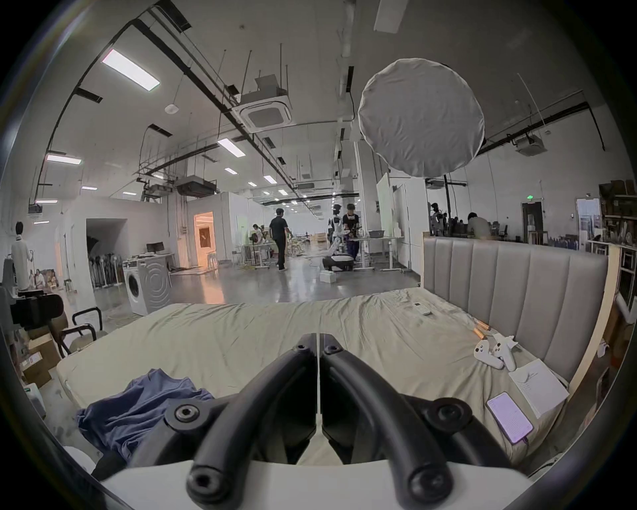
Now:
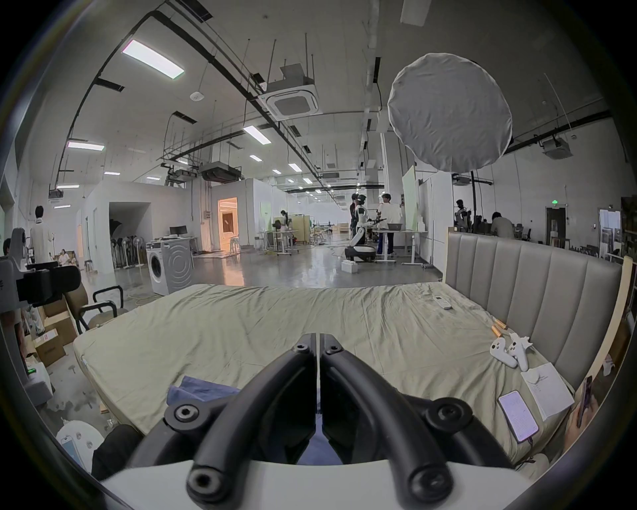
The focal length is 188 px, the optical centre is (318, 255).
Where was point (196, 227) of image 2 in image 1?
[173, 243]
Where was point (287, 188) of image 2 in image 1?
[263, 200]
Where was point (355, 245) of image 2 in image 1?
[333, 255]
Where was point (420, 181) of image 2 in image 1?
[394, 188]
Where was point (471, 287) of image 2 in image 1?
[450, 290]
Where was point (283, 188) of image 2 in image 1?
[259, 200]
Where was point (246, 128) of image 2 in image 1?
[220, 141]
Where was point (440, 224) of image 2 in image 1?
[415, 229]
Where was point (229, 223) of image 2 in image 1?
[206, 238]
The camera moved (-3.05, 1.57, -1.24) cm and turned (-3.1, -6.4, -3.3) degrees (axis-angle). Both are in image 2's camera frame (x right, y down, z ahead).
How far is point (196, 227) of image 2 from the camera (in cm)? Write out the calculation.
Same point in image 1: (173, 243)
Lens distortion: too large to triangulate
Depth ≈ 676.1 cm
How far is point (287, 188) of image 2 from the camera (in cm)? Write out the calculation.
Same point in image 1: (263, 200)
Lens distortion: small
Without the rotation = (263, 200) rotated by (3.1, 6.4, 3.3) degrees = (288, 188)
Parallax in x = 288 − 287 = 1 px, too small to triangulate
Depth ≈ 792.1 cm
